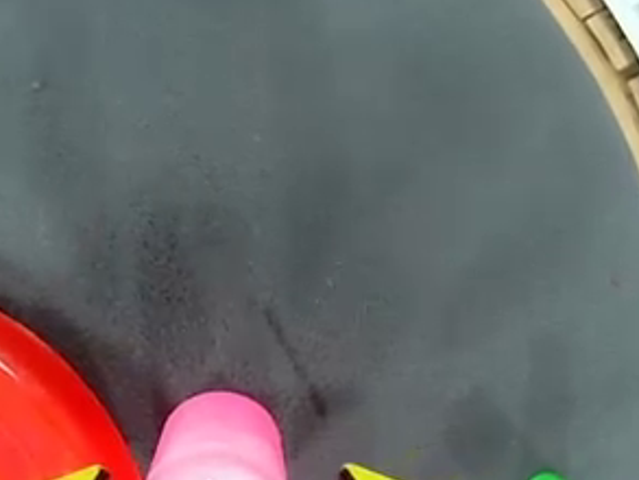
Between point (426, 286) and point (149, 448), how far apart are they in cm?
10.8

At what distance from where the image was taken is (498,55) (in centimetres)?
16.7

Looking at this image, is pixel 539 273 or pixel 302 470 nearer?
pixel 302 470

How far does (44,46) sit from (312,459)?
176 millimetres

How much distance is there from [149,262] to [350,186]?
0.069 metres

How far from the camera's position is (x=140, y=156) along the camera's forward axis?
14.1 centimetres

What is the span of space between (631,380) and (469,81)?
0.477 feet

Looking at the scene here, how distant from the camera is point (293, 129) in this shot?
0.150 meters

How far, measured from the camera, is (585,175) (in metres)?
0.170

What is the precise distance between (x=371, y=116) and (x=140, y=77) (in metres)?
0.079

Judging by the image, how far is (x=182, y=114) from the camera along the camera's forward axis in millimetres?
144

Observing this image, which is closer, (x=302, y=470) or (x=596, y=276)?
(x=302, y=470)

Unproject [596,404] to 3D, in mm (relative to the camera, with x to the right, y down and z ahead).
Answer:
(123, 63, 164)

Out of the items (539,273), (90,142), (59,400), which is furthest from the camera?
(539,273)

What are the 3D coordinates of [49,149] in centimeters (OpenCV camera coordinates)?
(-8.9, -3.4, 13.5)

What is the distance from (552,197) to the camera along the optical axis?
166mm

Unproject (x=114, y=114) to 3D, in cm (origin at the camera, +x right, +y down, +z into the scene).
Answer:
(-6.6, -4.4, 14.0)

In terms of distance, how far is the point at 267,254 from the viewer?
14.5 cm

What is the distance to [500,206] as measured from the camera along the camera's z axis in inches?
6.33

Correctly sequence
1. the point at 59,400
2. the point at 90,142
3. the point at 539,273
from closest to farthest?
the point at 59,400
the point at 90,142
the point at 539,273

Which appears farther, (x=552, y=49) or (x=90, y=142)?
(x=552, y=49)

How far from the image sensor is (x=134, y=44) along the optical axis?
0.143 metres

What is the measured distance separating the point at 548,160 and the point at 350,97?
0.083m
